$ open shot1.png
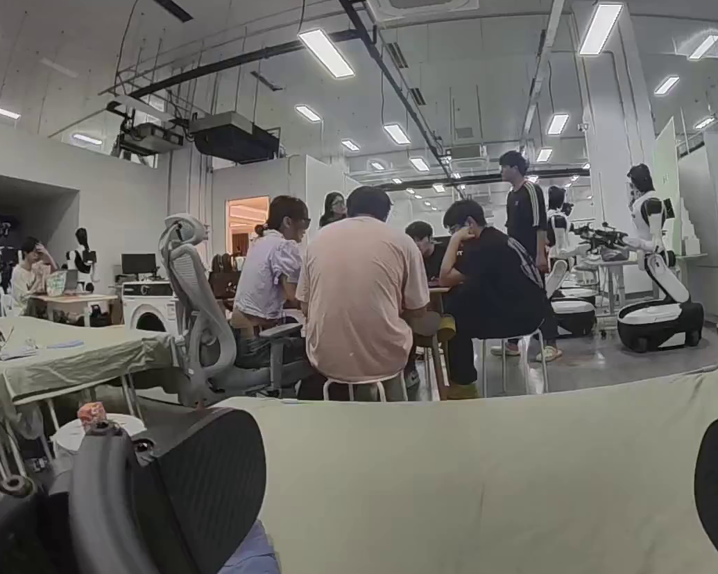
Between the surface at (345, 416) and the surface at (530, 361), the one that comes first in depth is the surface at (345, 416).
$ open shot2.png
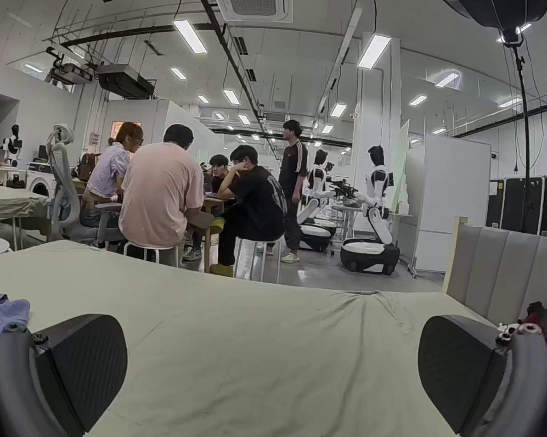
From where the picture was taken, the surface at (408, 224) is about 3.35 m away.
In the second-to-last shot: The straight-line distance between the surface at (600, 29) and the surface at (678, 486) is 4.64 m.
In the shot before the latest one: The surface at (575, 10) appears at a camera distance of 4.62 m.
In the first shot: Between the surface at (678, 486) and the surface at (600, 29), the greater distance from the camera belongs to the surface at (600, 29).
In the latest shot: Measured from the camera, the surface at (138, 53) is 6.12 m away.
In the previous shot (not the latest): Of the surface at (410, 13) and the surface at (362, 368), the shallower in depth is the surface at (362, 368).
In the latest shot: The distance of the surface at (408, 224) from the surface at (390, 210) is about 0.36 m.
